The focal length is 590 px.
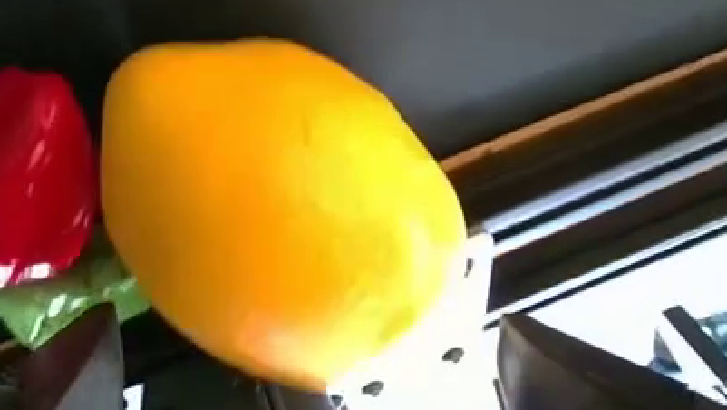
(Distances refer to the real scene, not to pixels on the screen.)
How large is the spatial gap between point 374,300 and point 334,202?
0.058 ft

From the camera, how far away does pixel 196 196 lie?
0.09m

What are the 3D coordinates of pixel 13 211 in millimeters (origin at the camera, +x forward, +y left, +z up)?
(86, 55, -1)

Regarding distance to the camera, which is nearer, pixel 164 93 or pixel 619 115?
pixel 164 93

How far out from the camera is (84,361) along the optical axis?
0.07 metres

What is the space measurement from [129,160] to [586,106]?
12.3 cm

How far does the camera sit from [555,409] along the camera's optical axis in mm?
88

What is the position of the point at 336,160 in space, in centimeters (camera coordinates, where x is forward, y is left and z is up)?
(9.3, 0.5, 0.7)

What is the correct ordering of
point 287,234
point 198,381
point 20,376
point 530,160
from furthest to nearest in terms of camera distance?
point 530,160
point 198,381
point 287,234
point 20,376

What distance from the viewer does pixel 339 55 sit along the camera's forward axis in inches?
4.93

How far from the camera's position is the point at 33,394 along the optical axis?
6.2 cm

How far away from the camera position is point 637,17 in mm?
153

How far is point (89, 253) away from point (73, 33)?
4.0cm

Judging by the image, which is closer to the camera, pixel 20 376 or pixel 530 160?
pixel 20 376

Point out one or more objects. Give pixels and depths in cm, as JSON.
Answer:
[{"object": "yellow lemon", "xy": [274, 213], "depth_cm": 9.0}]

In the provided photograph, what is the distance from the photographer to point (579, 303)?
0.21 m

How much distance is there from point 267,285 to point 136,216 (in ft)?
0.08

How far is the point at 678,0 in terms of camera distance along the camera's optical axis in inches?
6.08
